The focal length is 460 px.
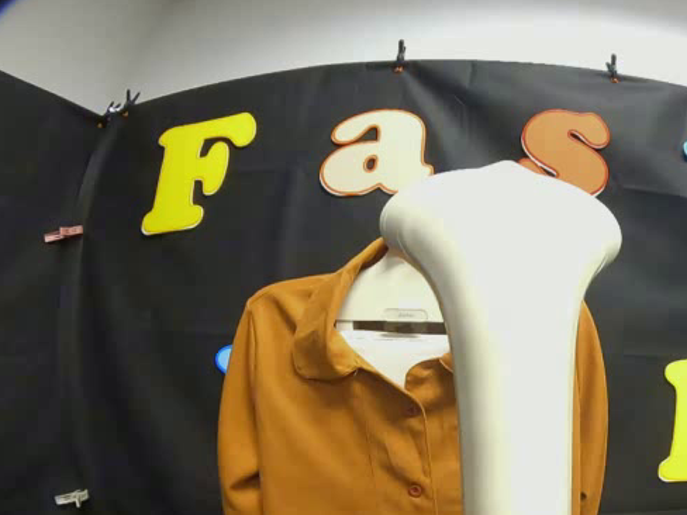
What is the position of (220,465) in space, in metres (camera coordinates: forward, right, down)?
(0.474, -0.162, 0.252)

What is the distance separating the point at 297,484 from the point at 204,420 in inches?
20.94

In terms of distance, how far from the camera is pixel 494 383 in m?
0.11

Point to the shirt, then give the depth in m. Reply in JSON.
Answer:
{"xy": [342, 469], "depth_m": 0.441}

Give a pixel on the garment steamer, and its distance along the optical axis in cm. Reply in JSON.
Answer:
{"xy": [511, 427], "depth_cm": 10.2}

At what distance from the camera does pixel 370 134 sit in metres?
1.01

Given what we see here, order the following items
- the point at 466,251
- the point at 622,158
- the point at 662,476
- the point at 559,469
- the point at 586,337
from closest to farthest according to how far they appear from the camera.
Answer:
the point at 559,469
the point at 466,251
the point at 586,337
the point at 662,476
the point at 622,158

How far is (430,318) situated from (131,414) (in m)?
0.83

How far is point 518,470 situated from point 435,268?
7.0 centimetres

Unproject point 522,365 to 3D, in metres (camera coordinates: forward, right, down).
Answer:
(0.108, 0.045, 0.031)

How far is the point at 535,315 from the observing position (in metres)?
0.11

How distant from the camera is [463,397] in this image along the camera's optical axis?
0.376 feet

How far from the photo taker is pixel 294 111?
3.506ft

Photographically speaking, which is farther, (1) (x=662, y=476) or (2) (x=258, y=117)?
(2) (x=258, y=117)

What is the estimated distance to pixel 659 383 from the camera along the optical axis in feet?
2.38

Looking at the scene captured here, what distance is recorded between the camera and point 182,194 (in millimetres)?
1070

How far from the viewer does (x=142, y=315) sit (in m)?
1.00

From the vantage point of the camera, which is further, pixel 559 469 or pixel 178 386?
pixel 178 386

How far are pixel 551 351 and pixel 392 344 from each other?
369mm
